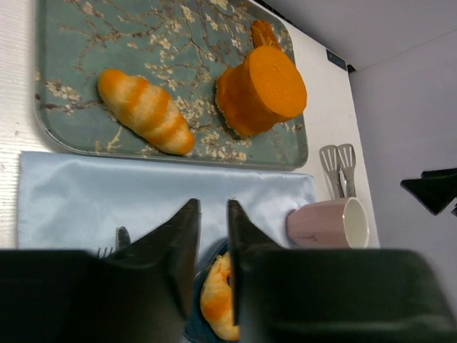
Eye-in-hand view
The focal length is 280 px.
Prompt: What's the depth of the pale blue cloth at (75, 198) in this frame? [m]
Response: Around 0.272 metres.

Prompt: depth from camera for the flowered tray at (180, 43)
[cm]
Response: Around 39.7 centimetres.

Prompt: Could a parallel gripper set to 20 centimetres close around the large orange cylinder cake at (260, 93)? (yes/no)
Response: Yes.

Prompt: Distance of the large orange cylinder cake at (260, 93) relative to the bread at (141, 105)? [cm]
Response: Around 15.2 centimetres.

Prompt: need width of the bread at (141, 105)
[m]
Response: Around 0.058 metres.

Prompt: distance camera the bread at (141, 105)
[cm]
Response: Around 30.4 centimetres.

